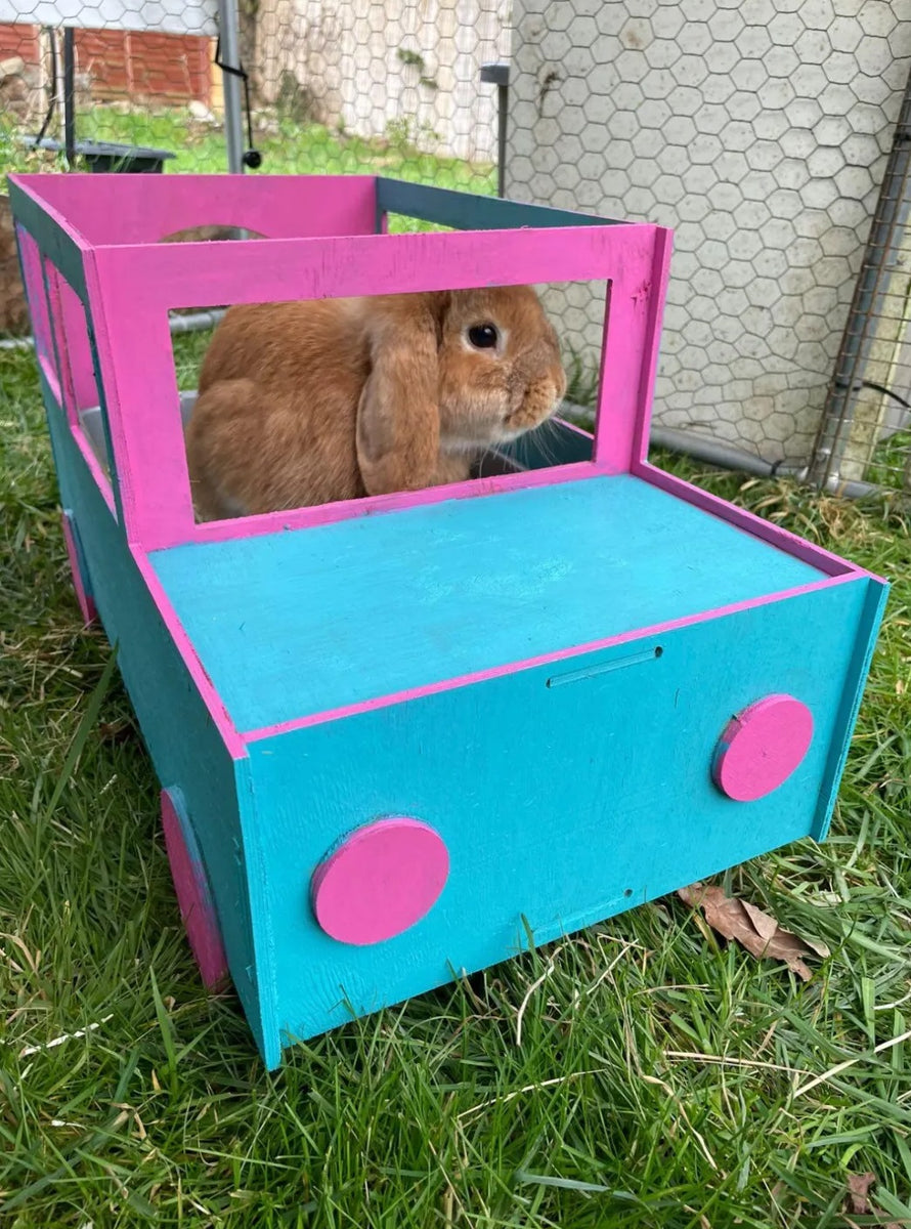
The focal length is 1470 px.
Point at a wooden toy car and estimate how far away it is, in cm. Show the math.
Pixel: (422, 617)
Opposite edges: (29, 180), (673, 887)
Apparent size = sqrt((673 - 29)^2 + (887 - 180)^2) = 956 px
Actual size ≈ 57.0 cm
Distance from the camera = focal length * actual size / apparent size = 1470 * 57.0 / 956 = 87.6 cm
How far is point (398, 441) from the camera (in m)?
0.986
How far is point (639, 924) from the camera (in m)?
0.945
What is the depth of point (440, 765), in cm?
78.4
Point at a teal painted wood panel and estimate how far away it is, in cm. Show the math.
Pixel: (454, 592)
Opposite edges: (189, 632), (813, 567)
Apparent size = sqrt((813 - 189)^2 + (632 - 567)^2) = 627 px
Actual size ≈ 38.2 cm
Distance from the camera = focal length * actual size / apparent size = 1470 * 38.2 / 627 = 89.6 cm
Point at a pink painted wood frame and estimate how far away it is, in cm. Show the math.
Pixel: (351, 272)
Opposite edges: (105, 376), (660, 293)
Apparent size = sqrt((660 - 105)^2 + (376 - 293)^2) = 561 px
Actual size ≈ 34.5 cm
Distance from the camera = focal length * actual size / apparent size = 1470 * 34.5 / 561 = 90.4 cm
